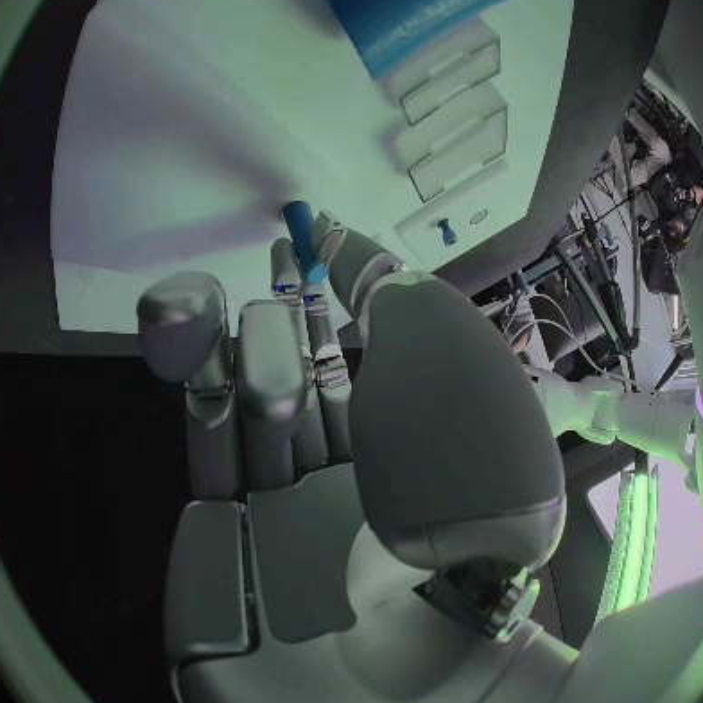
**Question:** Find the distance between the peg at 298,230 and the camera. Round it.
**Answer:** 12 cm.

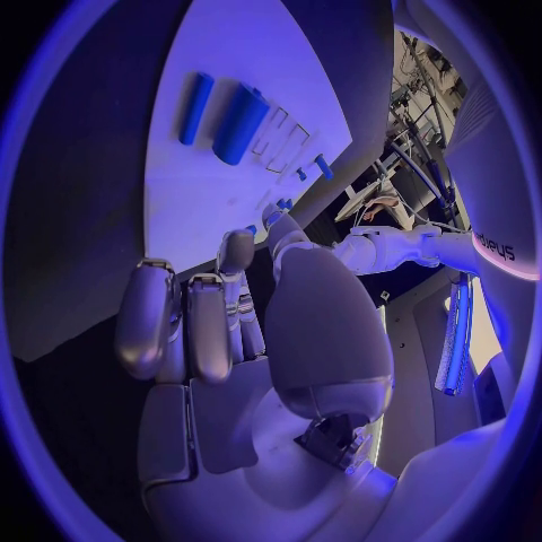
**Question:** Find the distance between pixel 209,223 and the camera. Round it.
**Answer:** 25 cm.

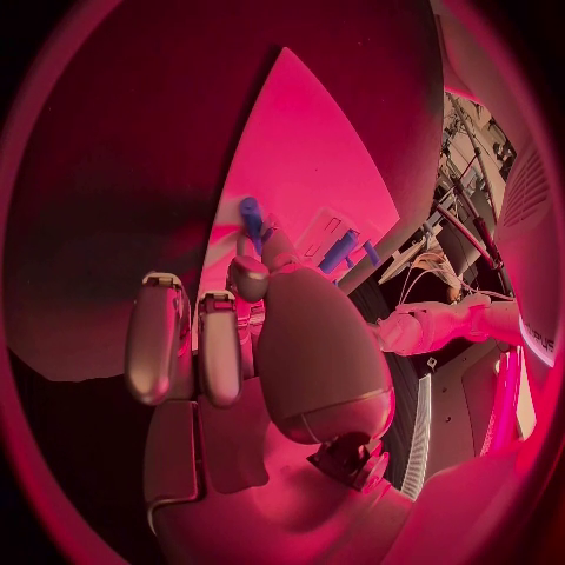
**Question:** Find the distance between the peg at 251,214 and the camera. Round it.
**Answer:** 11 cm.

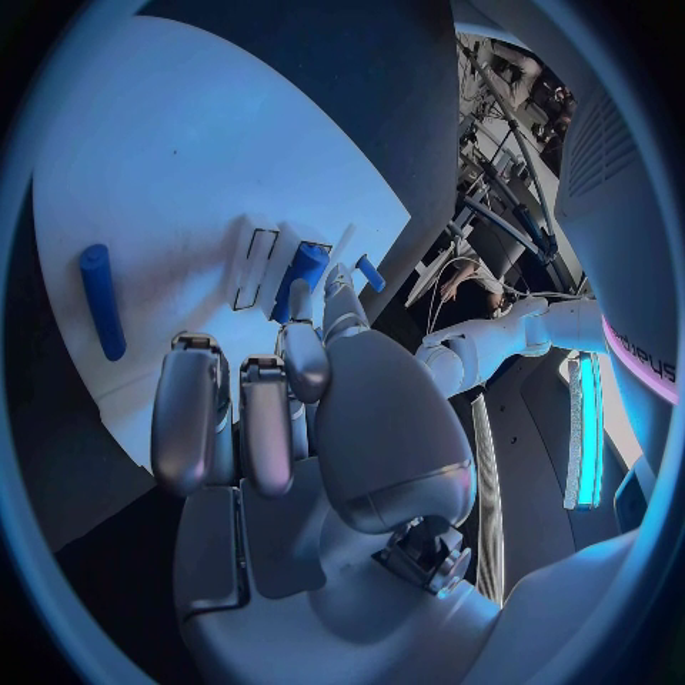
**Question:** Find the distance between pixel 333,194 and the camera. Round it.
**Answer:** 14 cm.

